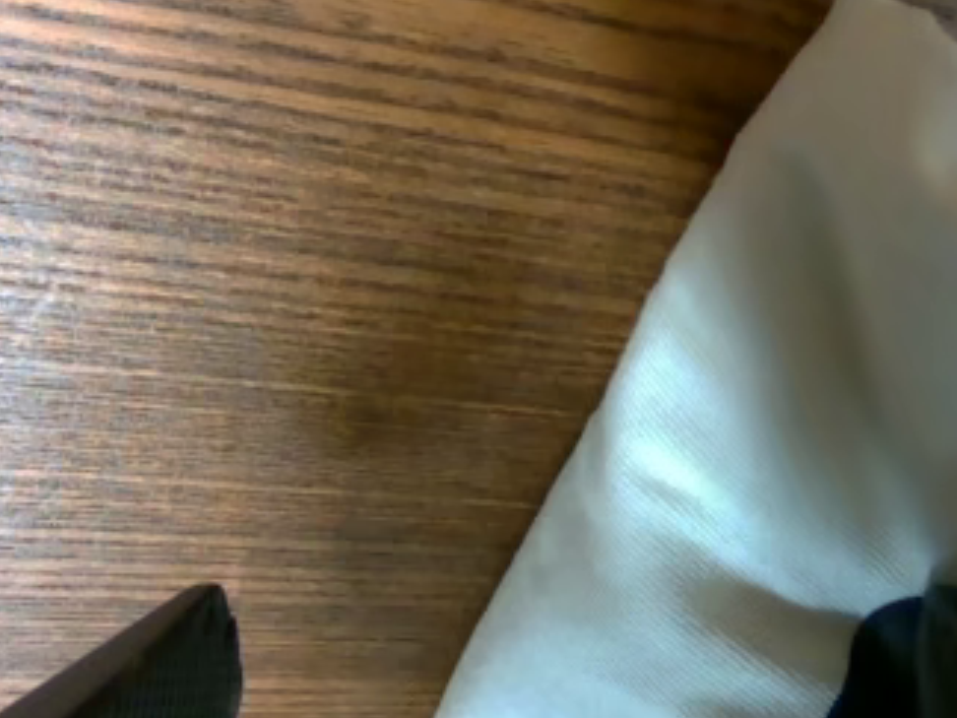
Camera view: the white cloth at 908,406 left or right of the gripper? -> right
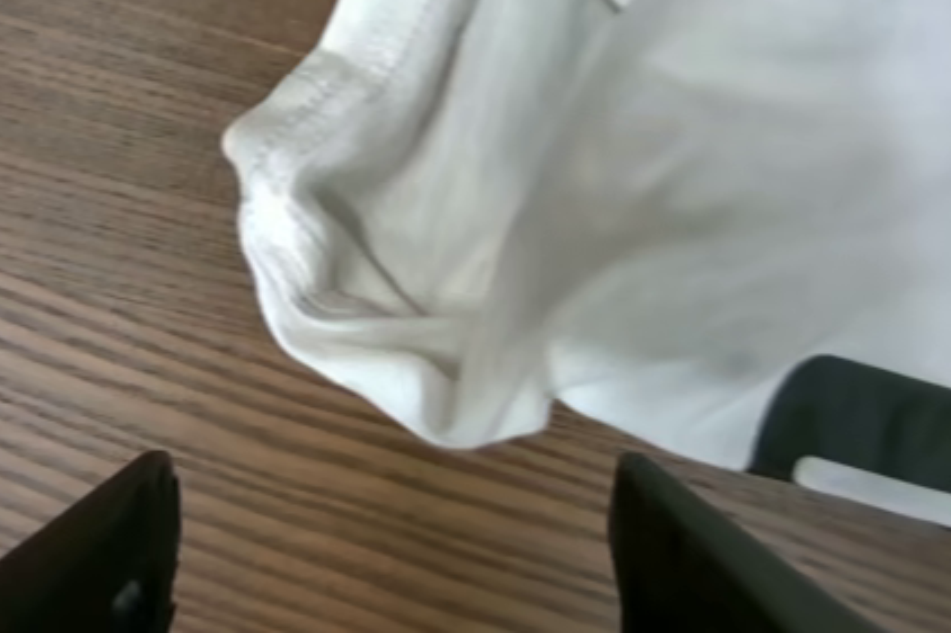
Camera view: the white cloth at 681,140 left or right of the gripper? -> right
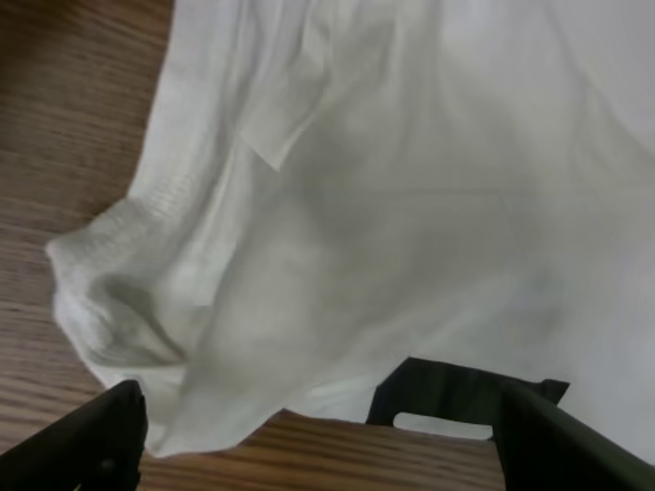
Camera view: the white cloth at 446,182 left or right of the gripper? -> right
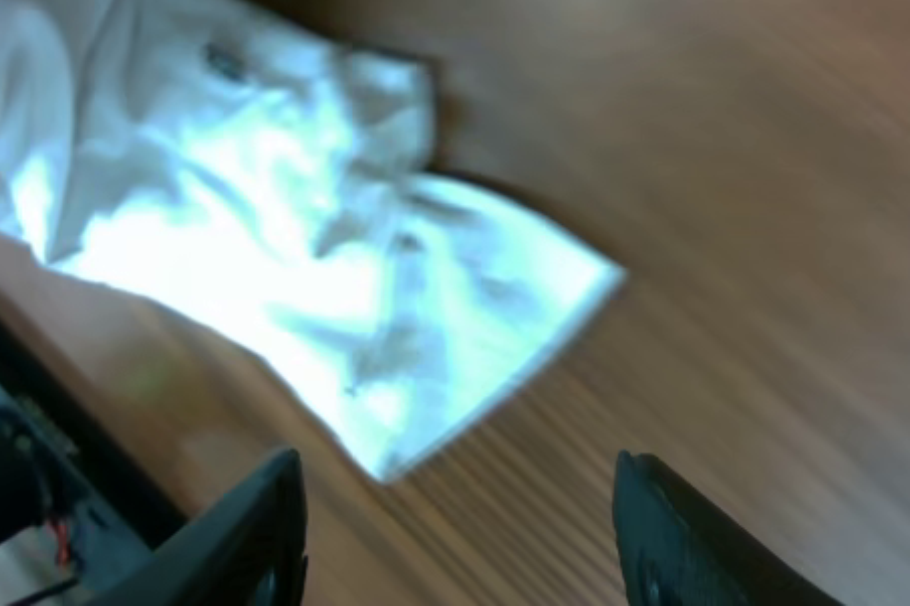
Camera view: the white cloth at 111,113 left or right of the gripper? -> left
